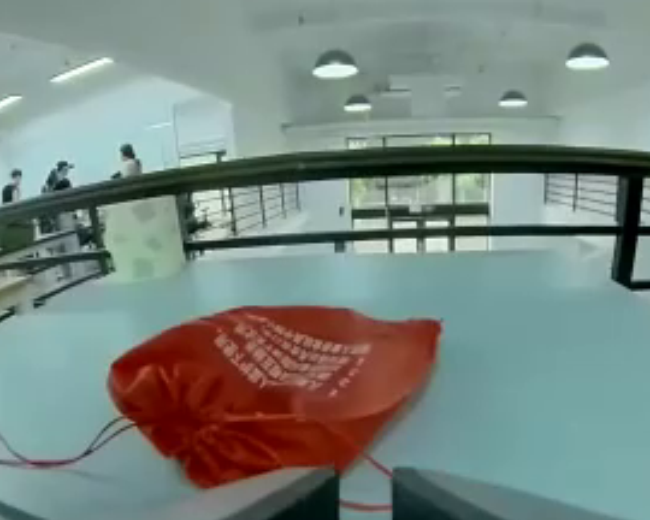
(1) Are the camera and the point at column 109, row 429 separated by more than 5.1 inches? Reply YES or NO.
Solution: YES
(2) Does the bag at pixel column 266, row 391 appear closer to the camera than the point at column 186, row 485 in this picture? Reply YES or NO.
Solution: NO
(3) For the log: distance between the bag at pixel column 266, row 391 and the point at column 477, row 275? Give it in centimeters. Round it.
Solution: 50 centimeters
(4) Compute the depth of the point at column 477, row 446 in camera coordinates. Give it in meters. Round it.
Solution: 0.24 meters
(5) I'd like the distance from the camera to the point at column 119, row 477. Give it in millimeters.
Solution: 237 millimeters
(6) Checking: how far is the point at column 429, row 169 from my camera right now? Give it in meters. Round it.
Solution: 0.93 meters
